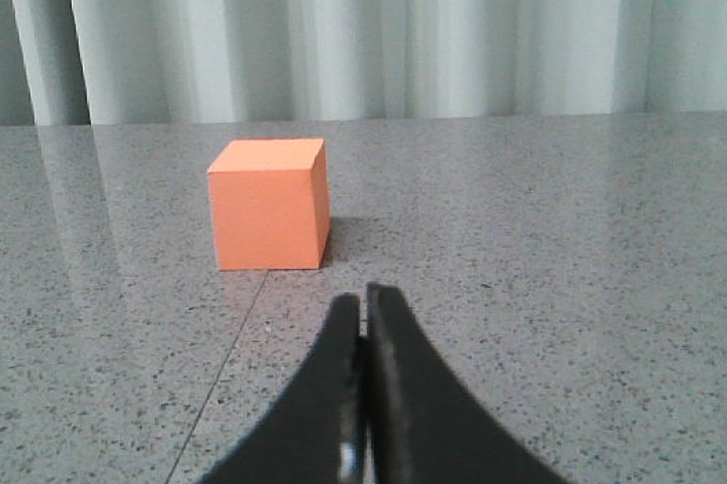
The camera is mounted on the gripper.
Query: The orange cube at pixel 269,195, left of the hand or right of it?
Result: Left
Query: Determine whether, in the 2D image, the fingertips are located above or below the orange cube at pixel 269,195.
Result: Below
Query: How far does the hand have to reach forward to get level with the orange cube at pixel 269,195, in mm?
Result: 253 millimeters
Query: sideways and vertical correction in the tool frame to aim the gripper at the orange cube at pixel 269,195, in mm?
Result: 54 millimeters left, then 85 millimeters down
